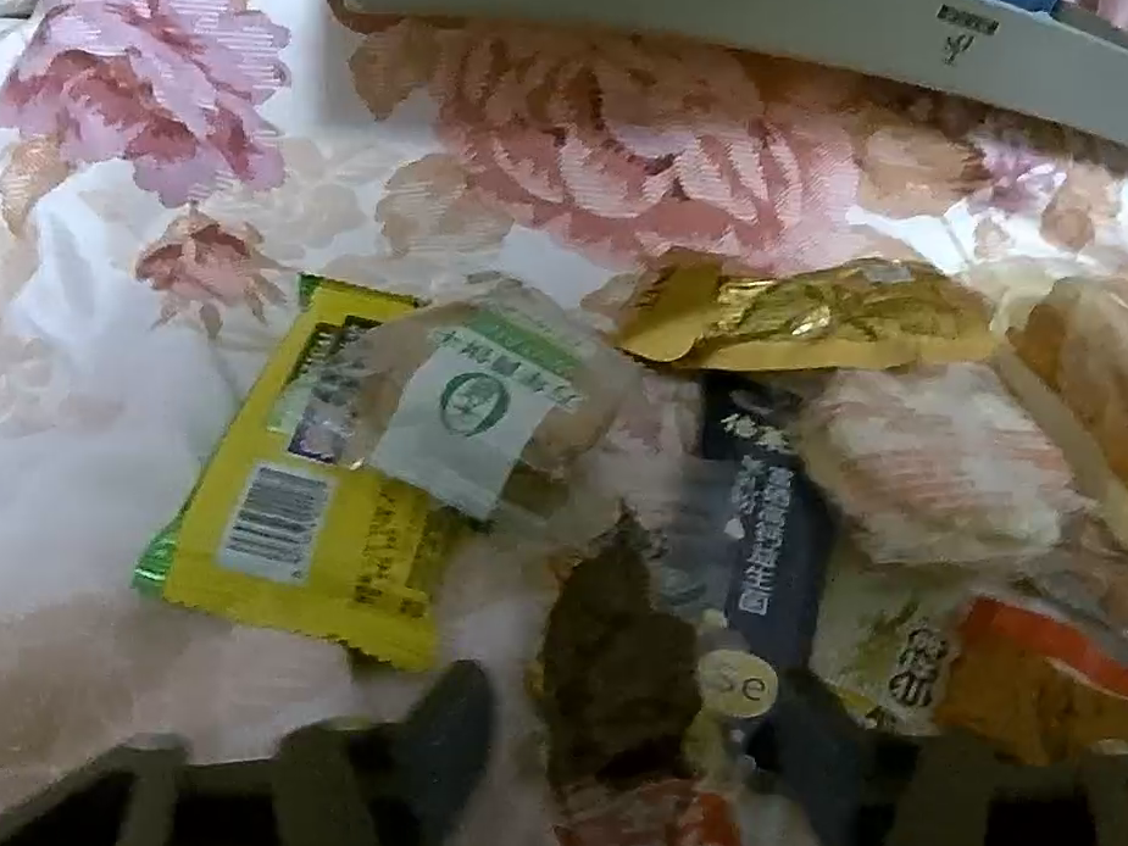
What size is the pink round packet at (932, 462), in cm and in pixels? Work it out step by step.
Real size ≈ 6.4 cm
Opposite edges: (869, 374), (1015, 577)
Size in the image = √((1015 − 869)² + (577 − 374)²) = 250 px
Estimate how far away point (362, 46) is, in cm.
25.6
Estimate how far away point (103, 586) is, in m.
0.149
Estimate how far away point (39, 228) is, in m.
0.209
